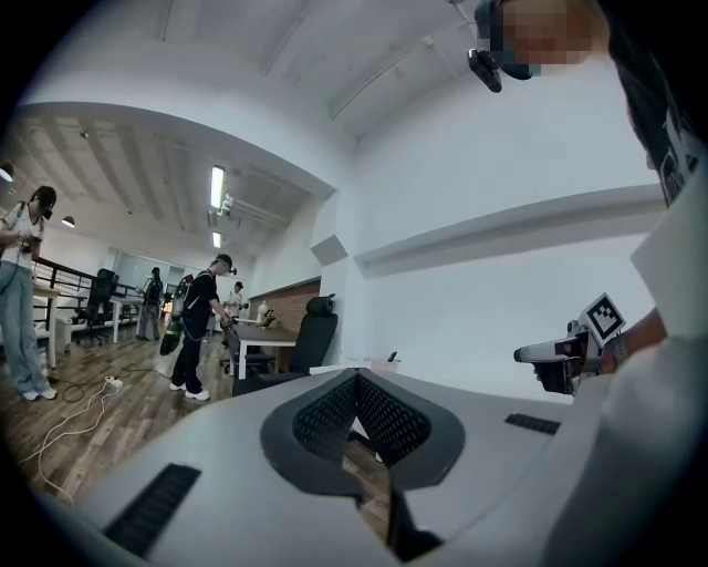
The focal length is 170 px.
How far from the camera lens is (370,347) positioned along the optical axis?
1221 mm

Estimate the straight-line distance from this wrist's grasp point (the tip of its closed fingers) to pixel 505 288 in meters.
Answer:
0.904

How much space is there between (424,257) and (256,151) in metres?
1.504

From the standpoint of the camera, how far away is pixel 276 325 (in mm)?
2928

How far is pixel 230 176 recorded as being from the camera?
2275mm

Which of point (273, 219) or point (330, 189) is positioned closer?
point (330, 189)

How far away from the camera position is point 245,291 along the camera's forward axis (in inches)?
203.26

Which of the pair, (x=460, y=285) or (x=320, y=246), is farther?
(x=320, y=246)

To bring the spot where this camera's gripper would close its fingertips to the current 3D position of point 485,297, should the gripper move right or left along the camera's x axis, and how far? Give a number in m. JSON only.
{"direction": "right", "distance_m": 0.653}

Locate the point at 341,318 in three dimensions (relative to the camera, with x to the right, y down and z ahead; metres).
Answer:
(-0.098, 0.257, 1.223)

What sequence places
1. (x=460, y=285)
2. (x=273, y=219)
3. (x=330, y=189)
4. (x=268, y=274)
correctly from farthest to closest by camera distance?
(x=268, y=274)
(x=273, y=219)
(x=330, y=189)
(x=460, y=285)

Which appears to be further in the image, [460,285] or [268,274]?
[268,274]

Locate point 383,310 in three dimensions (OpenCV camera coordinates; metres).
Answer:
(0.210, 0.196, 1.198)

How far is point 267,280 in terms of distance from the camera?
3.506 meters

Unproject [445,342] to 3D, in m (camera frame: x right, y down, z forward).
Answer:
(0.501, 0.326, 0.828)

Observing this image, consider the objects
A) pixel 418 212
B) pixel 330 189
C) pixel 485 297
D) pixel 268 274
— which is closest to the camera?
pixel 485 297

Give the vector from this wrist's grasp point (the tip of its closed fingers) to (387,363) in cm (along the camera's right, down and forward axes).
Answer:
(9.7, 19.9, 38.1)

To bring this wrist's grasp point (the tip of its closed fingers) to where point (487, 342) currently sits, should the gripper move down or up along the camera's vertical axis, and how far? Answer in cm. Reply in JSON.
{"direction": "down", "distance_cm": 23.6}

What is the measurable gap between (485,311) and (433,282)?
33.9 centimetres

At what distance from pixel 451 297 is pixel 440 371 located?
16.57 inches

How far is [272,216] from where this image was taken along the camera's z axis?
300.1cm

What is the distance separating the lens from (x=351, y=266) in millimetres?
1318

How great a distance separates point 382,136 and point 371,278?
1511mm

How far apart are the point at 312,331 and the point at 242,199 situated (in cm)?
339.5

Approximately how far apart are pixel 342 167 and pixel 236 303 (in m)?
3.976

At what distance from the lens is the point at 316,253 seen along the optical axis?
1530 millimetres

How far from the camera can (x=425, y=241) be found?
0.988m
